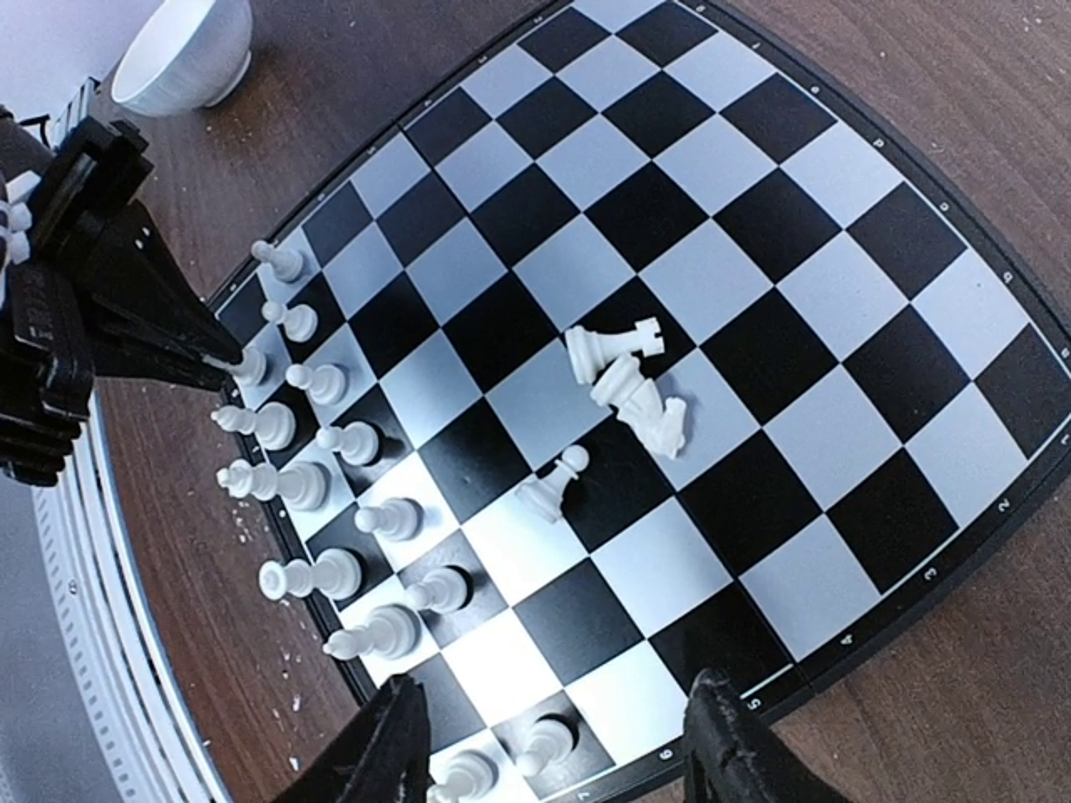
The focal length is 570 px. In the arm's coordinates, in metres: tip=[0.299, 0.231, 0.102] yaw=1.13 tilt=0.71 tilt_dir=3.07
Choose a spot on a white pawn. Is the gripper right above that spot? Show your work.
White pawn: at (541, 494)
Spot straight below the gripper: (627, 632)
Offset right in the picture ≈ -0.022 m
Offset up in the picture ≈ 0.043 m
Picture right, in the arm's axes = (cos(yaw), sin(yaw)) = (cos(1.13), sin(1.13)) = (0.427, 0.904)
Picture up, in the arm's axes = (-sin(yaw), cos(yaw)) = (-0.904, 0.427)
Move = offset right × picture right + offset up × picture up = -0.022 × (0.427, 0.904) + 0.043 × (-0.904, 0.427) = (-0.048, -0.002) m
Target = tip + move = (0.299, 0.231) + (-0.048, -0.002) = (0.251, 0.229) m
Length of the move = √((-0.048)² + (-0.002)²) = 0.048 m
Lined up (within 0.02 m)? 0.048 ≥ 0.02, so no
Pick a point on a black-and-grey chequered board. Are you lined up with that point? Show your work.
Black-and-grey chequered board: at (623, 168)
Spot straight below the gripper: (627, 632)
Offset right in the picture ≈ 0.008 m
Offset up in the picture ≈ 0.155 m
Picture right, in the arm's axes = (cos(yaw), sin(yaw)) = (cos(1.13), sin(1.13)) = (0.427, 0.904)
Picture up, in the arm's axes = (-sin(yaw), cos(yaw)) = (-0.904, 0.427)
Move = offset right × picture right + offset up × picture up = 0.008 × (0.427, 0.904) + 0.155 × (-0.904, 0.427) = (-0.137, 0.073) m
Target = tip + move = (0.299, 0.231) + (-0.137, 0.073) = (0.162, 0.304) m
Length of the move = √((-0.137)² + 0.073²) = 0.155 m
Lined up (within 0.02 m)? 0.155 ≥ 0.02, so no
